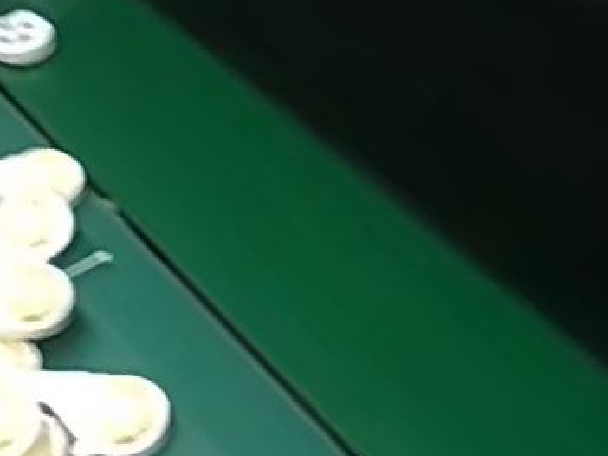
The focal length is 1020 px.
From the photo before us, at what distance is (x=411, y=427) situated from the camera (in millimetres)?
794

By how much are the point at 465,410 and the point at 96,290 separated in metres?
0.35

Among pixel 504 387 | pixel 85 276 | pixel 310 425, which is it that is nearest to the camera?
pixel 310 425

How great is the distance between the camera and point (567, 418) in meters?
0.78

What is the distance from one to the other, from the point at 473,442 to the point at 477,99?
0.27 metres

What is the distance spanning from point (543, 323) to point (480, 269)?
63 millimetres

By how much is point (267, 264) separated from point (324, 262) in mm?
45

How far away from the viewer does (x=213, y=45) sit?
0.80 metres

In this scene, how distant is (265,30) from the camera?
0.80 m

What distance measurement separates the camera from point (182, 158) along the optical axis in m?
0.81

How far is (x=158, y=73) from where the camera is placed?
2.629 ft

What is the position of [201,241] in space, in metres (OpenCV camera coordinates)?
(-0.081, 0.011, 0.808)

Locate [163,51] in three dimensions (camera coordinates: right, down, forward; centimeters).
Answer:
(-11.0, -13.9, 80.1)

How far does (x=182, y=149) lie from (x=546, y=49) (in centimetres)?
29.4

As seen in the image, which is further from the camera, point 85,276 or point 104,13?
point 104,13

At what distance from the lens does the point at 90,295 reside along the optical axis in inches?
22.05

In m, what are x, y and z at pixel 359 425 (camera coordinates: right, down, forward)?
(0.043, 0.154, 0.794)

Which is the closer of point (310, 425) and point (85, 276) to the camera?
point (310, 425)

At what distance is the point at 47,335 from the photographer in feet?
1.74

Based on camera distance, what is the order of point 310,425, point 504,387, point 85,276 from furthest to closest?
1. point 504,387
2. point 85,276
3. point 310,425

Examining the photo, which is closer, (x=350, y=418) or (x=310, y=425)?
(x=310, y=425)

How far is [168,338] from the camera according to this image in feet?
1.78
